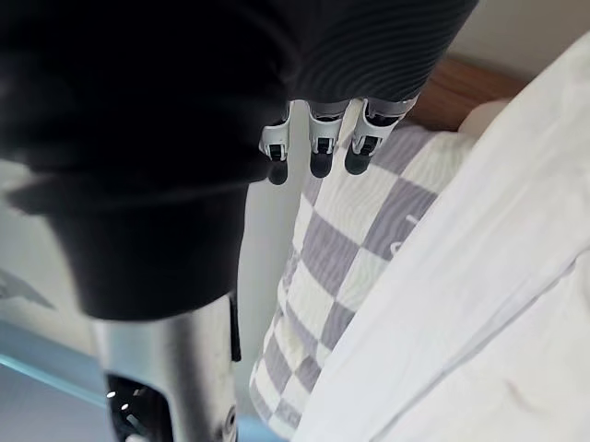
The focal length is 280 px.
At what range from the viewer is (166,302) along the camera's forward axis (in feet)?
0.159

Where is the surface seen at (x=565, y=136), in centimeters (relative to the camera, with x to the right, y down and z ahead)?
(17.7, -6.1, 17.4)

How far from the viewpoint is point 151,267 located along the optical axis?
47 millimetres

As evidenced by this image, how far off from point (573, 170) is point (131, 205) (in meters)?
0.240

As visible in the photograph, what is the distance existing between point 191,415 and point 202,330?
24mm

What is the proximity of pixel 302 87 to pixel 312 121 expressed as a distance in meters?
0.062

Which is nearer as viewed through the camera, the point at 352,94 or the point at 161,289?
the point at 161,289

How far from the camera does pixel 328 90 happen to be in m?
0.083

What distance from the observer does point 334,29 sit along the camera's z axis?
6.4 cm

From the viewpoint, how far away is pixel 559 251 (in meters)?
0.170

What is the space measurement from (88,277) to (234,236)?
27 mm

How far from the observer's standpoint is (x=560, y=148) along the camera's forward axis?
0.575ft

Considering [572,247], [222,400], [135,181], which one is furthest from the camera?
[572,247]

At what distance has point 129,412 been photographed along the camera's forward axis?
61 millimetres

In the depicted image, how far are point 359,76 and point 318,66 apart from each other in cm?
1.5

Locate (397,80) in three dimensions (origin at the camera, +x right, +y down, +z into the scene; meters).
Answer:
(0.034, -0.046, 0.085)

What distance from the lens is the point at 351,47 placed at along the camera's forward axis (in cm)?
6.9

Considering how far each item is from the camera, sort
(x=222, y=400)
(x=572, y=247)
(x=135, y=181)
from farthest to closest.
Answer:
(x=572, y=247)
(x=222, y=400)
(x=135, y=181)

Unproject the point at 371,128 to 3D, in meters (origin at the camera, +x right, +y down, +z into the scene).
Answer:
(0.041, -0.051, 0.137)

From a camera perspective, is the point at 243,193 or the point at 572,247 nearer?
the point at 243,193

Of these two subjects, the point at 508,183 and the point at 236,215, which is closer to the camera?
the point at 236,215

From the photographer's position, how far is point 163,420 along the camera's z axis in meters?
0.063

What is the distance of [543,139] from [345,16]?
7.80 inches
